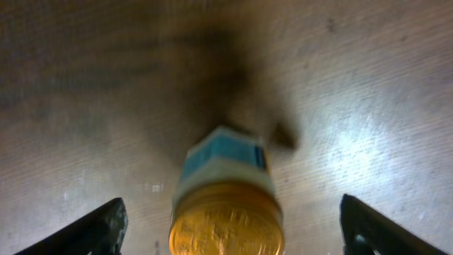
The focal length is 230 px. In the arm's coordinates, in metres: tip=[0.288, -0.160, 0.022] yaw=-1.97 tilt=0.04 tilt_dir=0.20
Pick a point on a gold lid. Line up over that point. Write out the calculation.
Gold lid: at (227, 215)
Going straight down, the gripper lands at: (225, 168)
Offset right in the image ≈ 0.001 m
Offset up in the image ≈ 0.018 m (measured parallel to the ground, though from here the point appears below the landing spot)
Image right, in the arm's axes = (cos(yaw), sin(yaw)) = (cos(-1.97), sin(-1.97)) = (-0.389, -0.921)
Image up, in the arm's axes = (-sin(yaw), cos(yaw)) = (0.921, -0.389)
Move = offset right * image right + offset up * image up = 0.001 * (-0.389, -0.921) + 0.018 * (0.921, -0.389) = (0.016, -0.008) m
Goal = tip + move = (0.288, -0.160) + (0.016, -0.008) = (0.304, -0.168) m
Distance to move = sqrt(0.016^2 + (-0.008)^2) = 0.018 m
Lined up before the move (within 0.02 m)? 0.018 < 0.02, so yes
